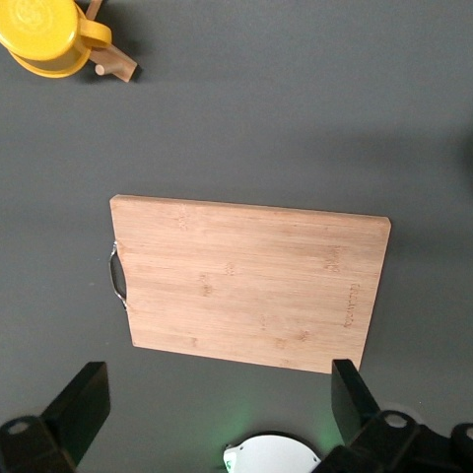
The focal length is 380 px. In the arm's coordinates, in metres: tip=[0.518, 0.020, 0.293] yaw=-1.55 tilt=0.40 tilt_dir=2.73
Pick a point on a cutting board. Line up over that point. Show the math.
Cutting board: at (269, 286)
Spot straight below the gripper: (282, 181)
Error right in the picture: about -0.012 m
Error up in the picture: about -0.134 m
Picture right, in the arm's axes = (cos(yaw), sin(yaw)) = (cos(-1.55), sin(-1.55)) = (0.021, -1.000)
Picture up, in the arm's axes = (-sin(yaw), cos(yaw)) = (1.000, 0.021)
Move = error right * picture right + error up * picture up = -0.012 * (0.021, -1.000) + (-0.134) * (1.000, 0.021) = (-0.134, 0.009) m
Goal = tip + move = (0.518, 0.020) + (-0.134, 0.009) = (0.384, 0.029) m
Length of the move = sqrt((-0.134)^2 + 0.009^2) = 0.134 m
Lined up before moving (within 0.02 m)? 0.134 >= 0.02, so no
